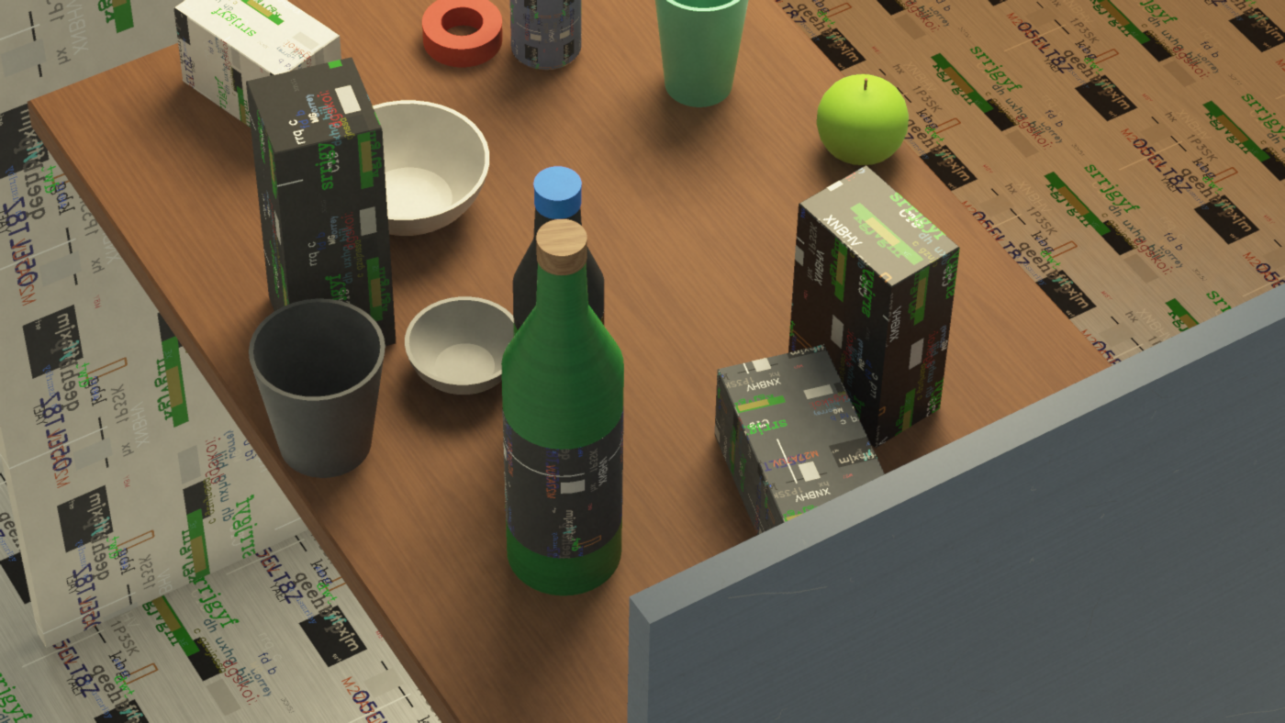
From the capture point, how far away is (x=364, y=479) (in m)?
2.237

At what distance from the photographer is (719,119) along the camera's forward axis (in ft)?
8.094

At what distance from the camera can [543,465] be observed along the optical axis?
6.813 feet

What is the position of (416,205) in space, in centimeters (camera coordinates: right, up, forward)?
(-16.3, 11.3, 240.0)

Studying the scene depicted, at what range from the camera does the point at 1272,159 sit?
12.323 feet

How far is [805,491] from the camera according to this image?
2.146m

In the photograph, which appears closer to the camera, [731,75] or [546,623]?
[546,623]

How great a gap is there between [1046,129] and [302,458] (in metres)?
1.737

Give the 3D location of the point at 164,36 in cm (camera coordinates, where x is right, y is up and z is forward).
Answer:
(-40.3, 27.5, 281.2)

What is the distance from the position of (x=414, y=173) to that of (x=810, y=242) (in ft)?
1.182

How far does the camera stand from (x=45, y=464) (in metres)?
3.101

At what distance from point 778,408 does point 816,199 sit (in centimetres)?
14.0

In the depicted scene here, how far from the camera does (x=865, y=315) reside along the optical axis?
2183mm

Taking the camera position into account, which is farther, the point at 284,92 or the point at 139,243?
the point at 139,243

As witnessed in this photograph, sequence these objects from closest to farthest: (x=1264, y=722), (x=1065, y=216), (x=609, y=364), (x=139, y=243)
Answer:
(x=609, y=364) → (x=1264, y=722) → (x=139, y=243) → (x=1065, y=216)

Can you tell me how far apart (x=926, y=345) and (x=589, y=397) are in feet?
0.942

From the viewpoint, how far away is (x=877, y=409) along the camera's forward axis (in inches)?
87.85

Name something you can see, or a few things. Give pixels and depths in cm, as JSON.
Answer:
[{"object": "box", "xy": [875, 299], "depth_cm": 216.3}, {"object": "cup", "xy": [317, 367], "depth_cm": 225.0}]
